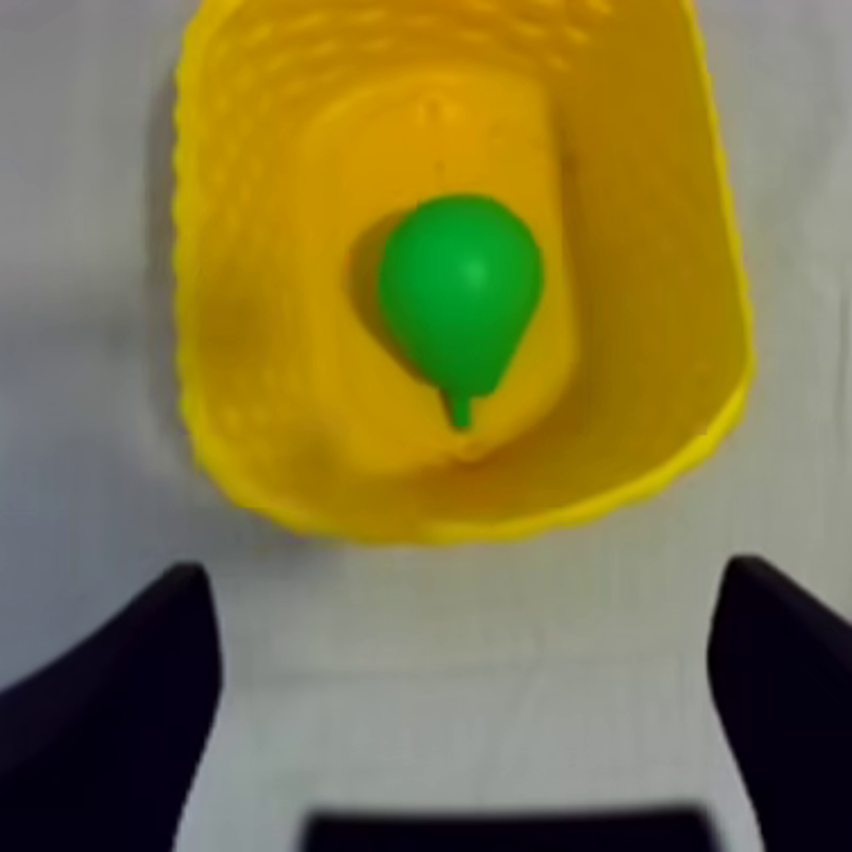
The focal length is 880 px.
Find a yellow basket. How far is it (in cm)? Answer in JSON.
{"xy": [370, 105], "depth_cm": 38.3}
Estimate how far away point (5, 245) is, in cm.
39.1
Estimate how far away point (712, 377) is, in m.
0.285
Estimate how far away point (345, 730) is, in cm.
38.4
